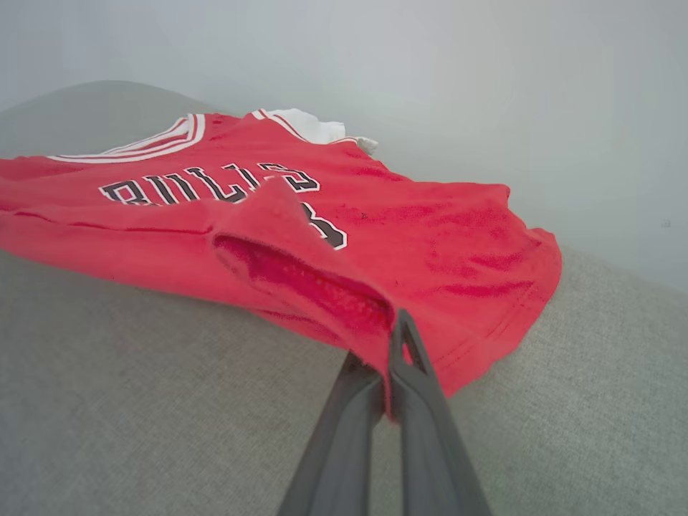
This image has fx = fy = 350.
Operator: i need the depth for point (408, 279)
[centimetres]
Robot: 23.8 centimetres
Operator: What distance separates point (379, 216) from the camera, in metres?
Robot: 0.291 metres
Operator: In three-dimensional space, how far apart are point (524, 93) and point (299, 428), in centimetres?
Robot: 42.1 centimetres
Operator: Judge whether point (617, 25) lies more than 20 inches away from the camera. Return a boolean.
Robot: false
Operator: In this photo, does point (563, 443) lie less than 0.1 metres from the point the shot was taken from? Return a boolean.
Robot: false
